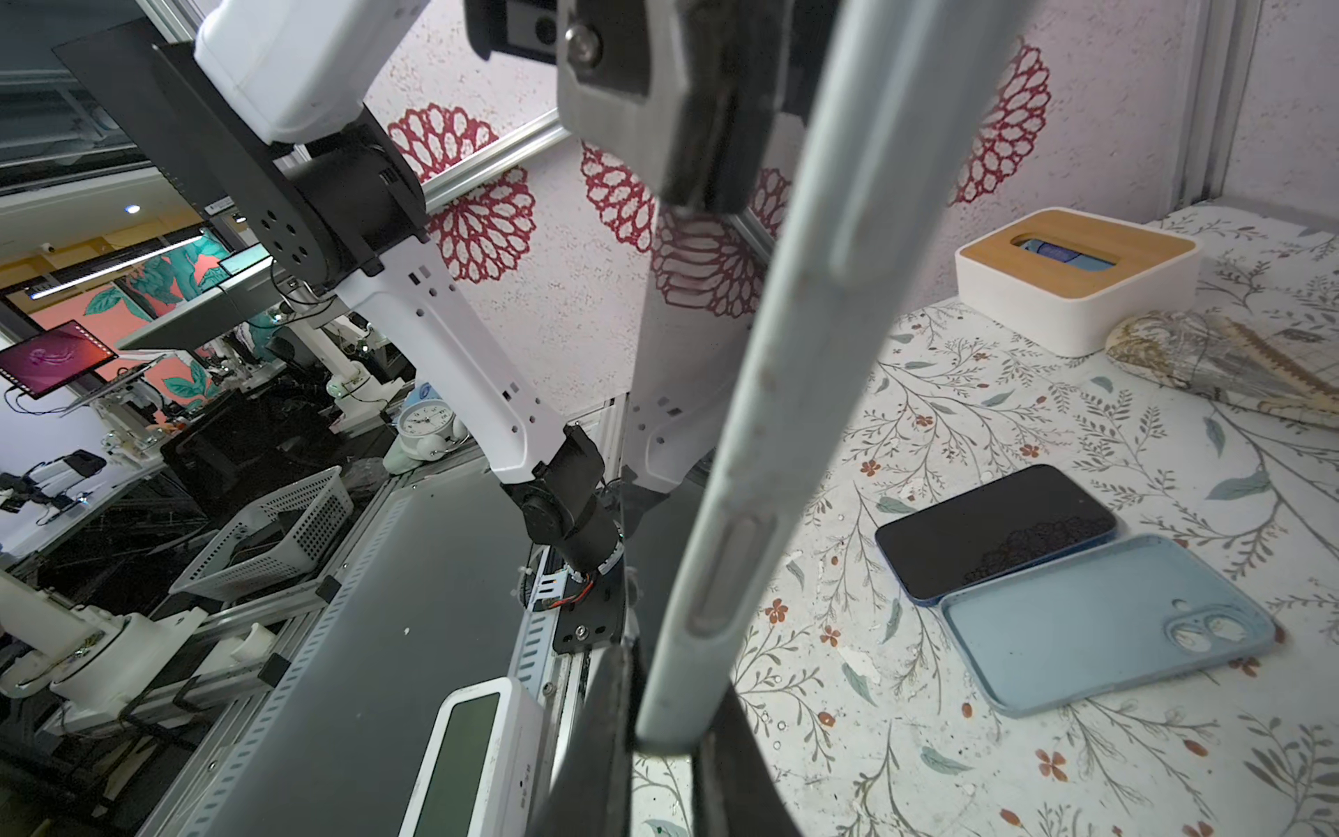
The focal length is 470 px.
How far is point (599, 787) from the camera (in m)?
0.061
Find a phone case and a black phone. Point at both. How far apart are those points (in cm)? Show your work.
Phone case: pixel (1127, 614), depth ≈ 28.7 cm
Black phone: pixel (1029, 518), depth ≈ 34.7 cm
Difference in the image plane ≈ 4.4 cm
Depth difference = 34.7 - 28.7 = 6.0 cm
Total distance = sqrt(difference in the image plane^2 + depth difference^2) = sqrt(4.4^2 + 6.0^2) = 7.4 cm
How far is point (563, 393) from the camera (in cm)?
77.7
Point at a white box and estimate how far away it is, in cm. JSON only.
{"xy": [1067, 321], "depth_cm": 43.4}
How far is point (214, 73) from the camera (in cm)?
24.6
